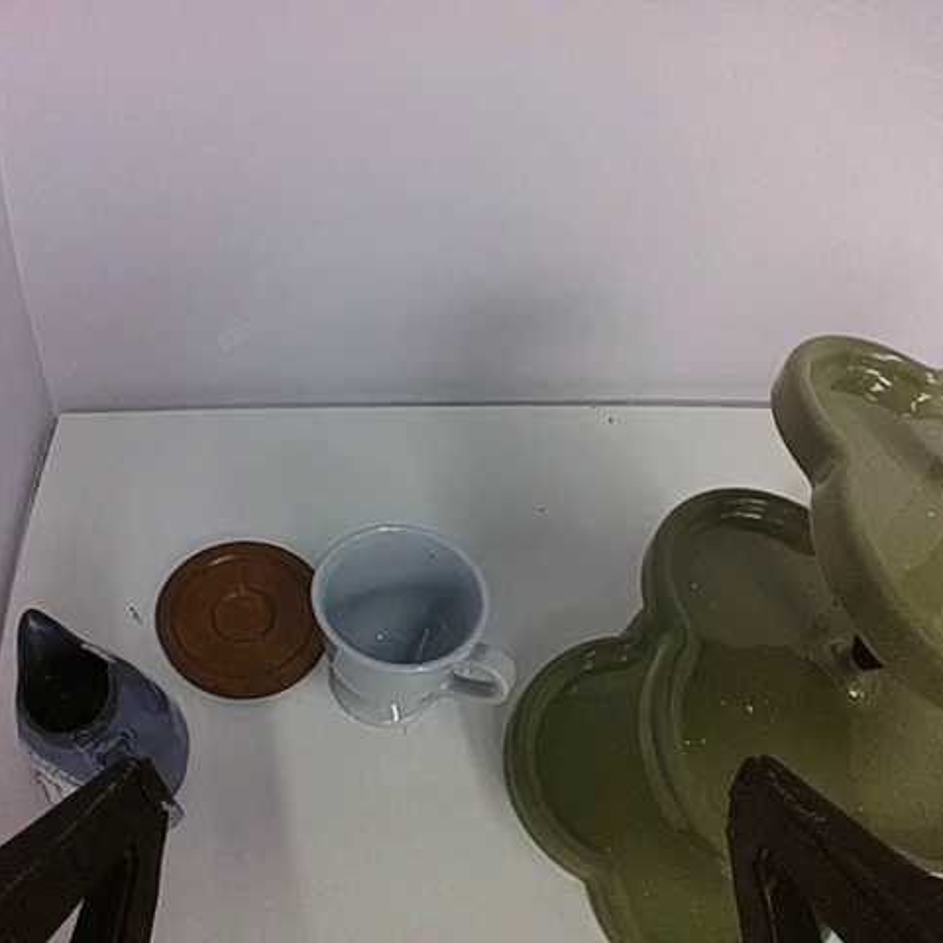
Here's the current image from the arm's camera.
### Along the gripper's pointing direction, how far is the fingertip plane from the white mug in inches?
Approximately 9.3 in

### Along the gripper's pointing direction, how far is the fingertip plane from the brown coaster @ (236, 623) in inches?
Approximately 9.7 in

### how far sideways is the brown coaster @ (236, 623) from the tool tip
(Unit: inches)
5.2 in to the left

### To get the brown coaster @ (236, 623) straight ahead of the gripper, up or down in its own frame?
Down

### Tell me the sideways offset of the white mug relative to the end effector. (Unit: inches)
1.1 in to the left

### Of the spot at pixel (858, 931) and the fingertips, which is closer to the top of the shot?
The fingertips

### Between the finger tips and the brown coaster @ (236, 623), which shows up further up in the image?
The brown coaster @ (236, 623)

